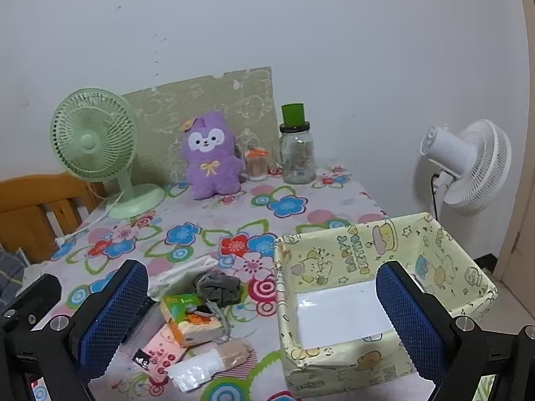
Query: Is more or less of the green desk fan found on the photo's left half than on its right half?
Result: more
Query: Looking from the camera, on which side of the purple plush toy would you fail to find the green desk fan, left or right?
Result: right
